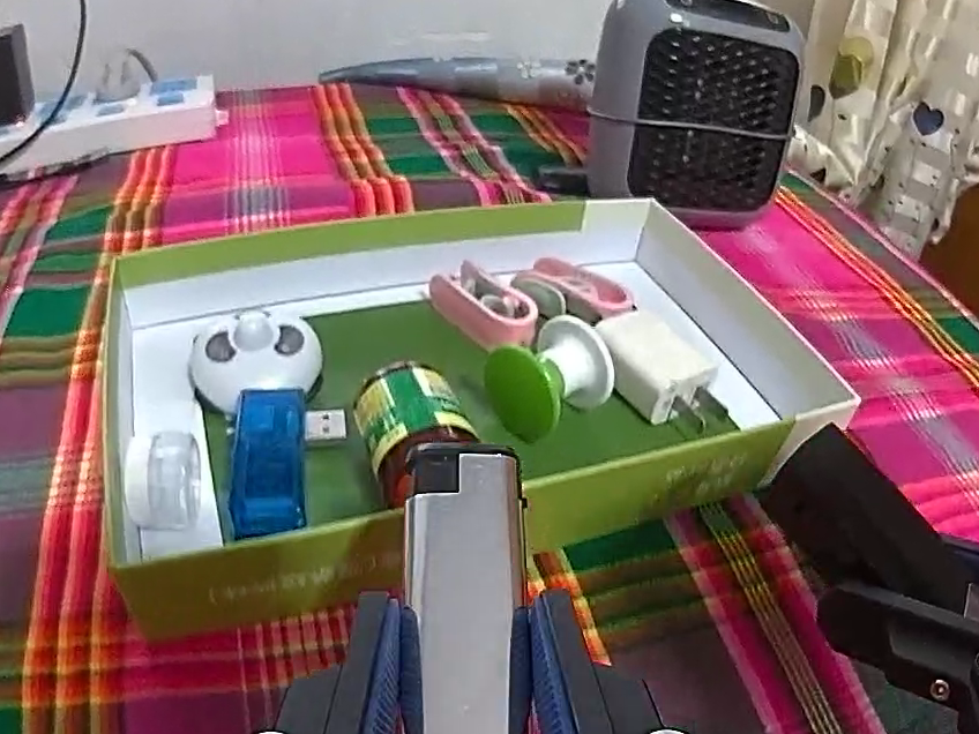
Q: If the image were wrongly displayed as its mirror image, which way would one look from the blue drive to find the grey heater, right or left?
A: left
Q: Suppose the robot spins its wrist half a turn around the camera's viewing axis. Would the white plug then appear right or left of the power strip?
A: left
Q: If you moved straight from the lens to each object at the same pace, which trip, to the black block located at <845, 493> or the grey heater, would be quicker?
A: the black block
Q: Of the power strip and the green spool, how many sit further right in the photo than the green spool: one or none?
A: none
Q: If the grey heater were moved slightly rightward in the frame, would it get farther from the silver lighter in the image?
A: yes
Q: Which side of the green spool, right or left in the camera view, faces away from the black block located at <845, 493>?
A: left
